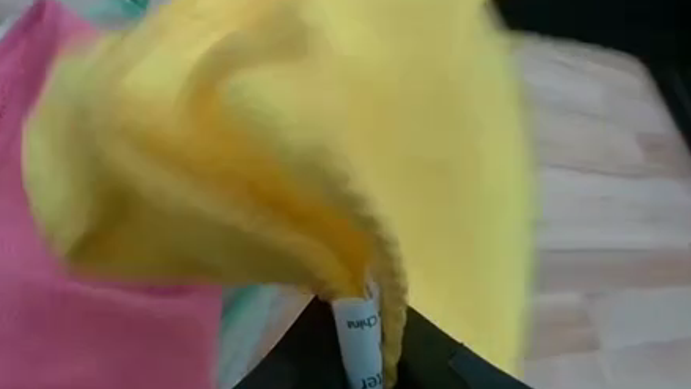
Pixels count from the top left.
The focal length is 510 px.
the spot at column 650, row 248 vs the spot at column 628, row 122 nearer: The spot at column 650, row 248.
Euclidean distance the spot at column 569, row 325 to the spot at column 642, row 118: 13.3 in.
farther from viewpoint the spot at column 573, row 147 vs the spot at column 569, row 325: The spot at column 573, row 147.
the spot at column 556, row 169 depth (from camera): 18.6 in.
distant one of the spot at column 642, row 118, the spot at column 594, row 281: The spot at column 642, row 118.
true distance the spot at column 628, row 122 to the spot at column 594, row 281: 9.7 in.
